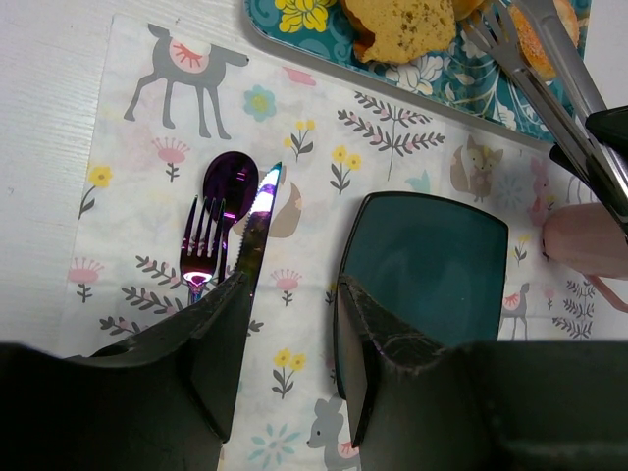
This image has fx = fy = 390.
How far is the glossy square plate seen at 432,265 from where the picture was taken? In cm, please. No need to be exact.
35
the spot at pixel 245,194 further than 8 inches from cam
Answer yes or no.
yes
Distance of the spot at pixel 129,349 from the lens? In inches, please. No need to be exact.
3
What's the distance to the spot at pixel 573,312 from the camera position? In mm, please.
455
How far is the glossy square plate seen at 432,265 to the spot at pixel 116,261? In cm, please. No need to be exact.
26
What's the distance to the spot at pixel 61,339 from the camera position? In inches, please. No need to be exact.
10
